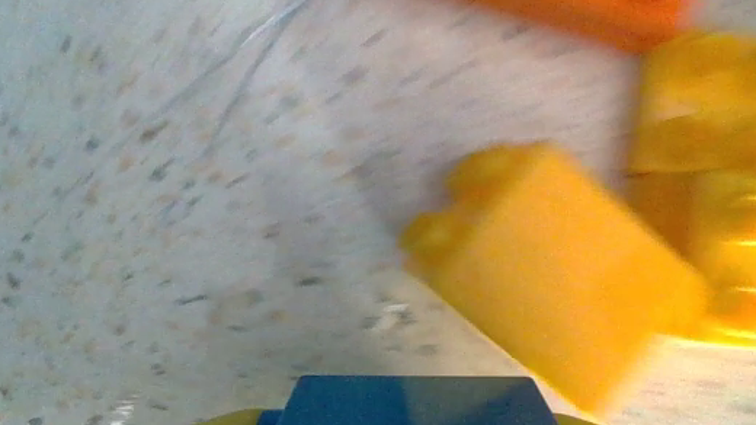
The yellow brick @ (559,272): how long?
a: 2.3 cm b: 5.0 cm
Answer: b
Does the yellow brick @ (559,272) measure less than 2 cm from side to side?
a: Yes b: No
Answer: b
